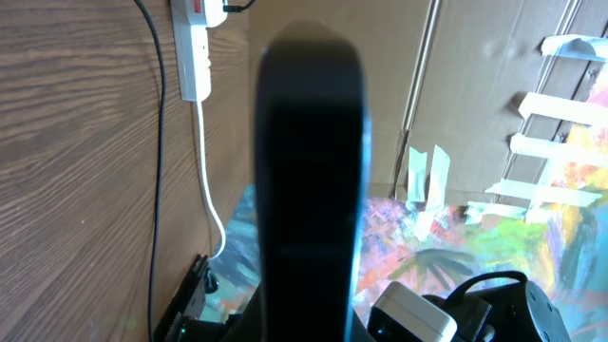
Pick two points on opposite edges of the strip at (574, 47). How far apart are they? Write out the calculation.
True size: about 5.5 cm
Edges: (573, 58), (576, 34)
Apparent size = sqrt((576 - 573)^2 + (58 - 34)^2) = 24 px
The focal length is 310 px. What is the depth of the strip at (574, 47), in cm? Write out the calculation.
Distance from the camera = focal length * true size / apparent size = 310 * 5.5 / 24 = 71.0 cm
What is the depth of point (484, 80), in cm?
78.3
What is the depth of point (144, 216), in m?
0.372
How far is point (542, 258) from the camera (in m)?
1.032
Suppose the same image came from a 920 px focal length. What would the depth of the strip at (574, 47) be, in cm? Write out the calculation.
Distance from the camera = focal length * true size / apparent size = 920 * 5.5 / 24 = 210.8 cm
